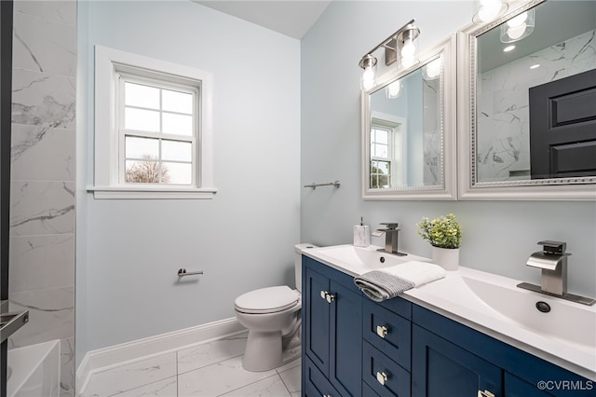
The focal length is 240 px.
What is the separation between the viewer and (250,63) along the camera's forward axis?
6.91 ft

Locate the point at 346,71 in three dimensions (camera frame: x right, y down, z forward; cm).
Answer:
(35, -90, 170)

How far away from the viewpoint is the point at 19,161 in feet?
3.92

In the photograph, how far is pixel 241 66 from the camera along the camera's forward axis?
207cm

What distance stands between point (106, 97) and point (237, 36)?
3.70 feet

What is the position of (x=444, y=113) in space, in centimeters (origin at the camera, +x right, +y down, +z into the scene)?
(66, -38, 108)

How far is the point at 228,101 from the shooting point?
6.61 ft

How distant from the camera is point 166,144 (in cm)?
194

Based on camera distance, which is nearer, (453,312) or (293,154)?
(453,312)

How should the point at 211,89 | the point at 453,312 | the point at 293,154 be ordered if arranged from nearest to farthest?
the point at 453,312 < the point at 211,89 < the point at 293,154

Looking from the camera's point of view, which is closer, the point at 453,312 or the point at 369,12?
the point at 453,312

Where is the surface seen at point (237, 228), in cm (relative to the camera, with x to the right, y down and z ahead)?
(-52, 26, 206)

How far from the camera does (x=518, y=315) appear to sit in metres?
0.75

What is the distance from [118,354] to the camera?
1.66 meters

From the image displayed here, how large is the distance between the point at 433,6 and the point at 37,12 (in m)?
1.97

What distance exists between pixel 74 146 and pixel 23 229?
0.47 m

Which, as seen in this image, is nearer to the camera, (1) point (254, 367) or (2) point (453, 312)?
(2) point (453, 312)

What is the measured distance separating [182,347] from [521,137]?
239 centimetres

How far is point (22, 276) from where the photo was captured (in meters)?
1.20

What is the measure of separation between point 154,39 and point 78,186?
1.19 metres

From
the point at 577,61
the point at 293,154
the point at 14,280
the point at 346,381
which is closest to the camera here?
the point at 577,61

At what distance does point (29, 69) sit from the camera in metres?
1.21

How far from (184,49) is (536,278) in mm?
2450
